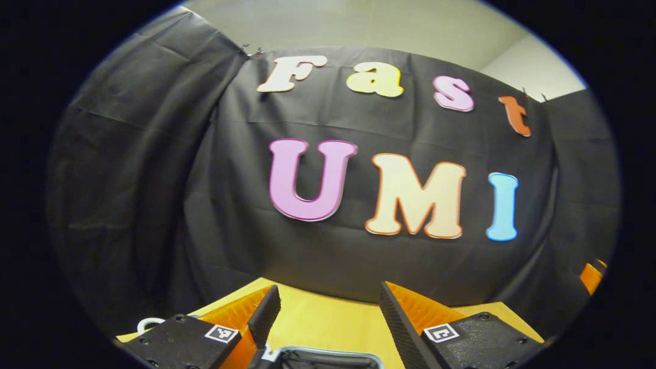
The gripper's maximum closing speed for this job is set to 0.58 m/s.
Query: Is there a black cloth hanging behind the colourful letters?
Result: Yes, a black cloth hangs behind the letters.
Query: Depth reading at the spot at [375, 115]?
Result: ~64.1 cm
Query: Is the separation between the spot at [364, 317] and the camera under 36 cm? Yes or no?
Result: No
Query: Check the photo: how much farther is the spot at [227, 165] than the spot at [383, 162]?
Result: ~12.0 cm
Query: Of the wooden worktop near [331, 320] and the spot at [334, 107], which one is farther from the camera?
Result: The spot at [334, 107]
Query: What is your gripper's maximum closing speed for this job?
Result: My gripper's maximum closing speed is set to 0.58 m/s.
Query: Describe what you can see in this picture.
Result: Colourful letters spelling 'Fast UMI' are on a black cloth backdrop, with a yellowish wooden surface and two black and orange gripper fingers in front.
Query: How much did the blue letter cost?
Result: I can't tell from a photo.
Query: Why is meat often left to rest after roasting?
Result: Resting lets the juices settle back through the meat, so less is lost when it is carved.
